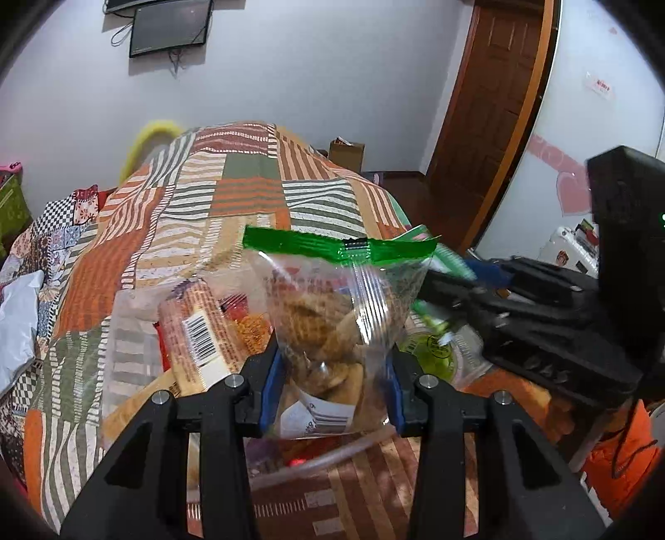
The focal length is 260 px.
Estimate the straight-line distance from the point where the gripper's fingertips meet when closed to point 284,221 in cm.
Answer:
22.2

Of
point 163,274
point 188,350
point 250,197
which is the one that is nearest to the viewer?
point 188,350

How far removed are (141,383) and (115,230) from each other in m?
0.296

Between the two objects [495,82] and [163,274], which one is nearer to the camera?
[163,274]

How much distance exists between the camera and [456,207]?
1901 mm

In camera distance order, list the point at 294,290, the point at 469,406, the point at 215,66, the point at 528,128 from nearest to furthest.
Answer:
the point at 469,406 → the point at 294,290 → the point at 528,128 → the point at 215,66

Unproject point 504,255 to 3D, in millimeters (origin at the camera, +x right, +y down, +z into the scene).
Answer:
(911, -70, 1137)

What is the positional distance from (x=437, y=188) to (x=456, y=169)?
0.926ft

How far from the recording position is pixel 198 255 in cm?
25.0

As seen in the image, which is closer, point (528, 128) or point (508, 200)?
point (528, 128)

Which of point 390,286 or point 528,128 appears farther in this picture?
point 528,128

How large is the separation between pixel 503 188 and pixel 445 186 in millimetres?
1030

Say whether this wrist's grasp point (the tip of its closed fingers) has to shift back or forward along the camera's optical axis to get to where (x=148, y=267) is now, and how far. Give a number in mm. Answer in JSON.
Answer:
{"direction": "forward", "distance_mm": 102}

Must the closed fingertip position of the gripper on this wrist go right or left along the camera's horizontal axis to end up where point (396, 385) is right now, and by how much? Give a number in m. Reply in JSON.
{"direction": "right", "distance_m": 0.021}

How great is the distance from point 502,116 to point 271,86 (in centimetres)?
159.5

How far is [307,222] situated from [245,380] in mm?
279

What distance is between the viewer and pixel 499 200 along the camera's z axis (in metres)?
1.090

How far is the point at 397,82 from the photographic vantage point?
1.441 meters

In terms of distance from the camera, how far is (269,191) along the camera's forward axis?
1.300ft

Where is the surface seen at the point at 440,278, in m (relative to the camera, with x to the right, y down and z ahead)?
(0.055, 0.005, 0.124)

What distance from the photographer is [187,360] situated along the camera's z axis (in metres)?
0.117

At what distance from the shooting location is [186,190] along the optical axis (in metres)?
0.365

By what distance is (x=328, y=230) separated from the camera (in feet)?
1.128

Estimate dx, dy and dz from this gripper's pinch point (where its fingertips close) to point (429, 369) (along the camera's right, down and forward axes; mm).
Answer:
(69, 37, 34)

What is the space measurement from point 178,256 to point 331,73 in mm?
1527

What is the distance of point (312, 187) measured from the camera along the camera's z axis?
0.428m

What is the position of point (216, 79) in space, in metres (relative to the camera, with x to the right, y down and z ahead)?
(-0.600, -0.974, 0.948)
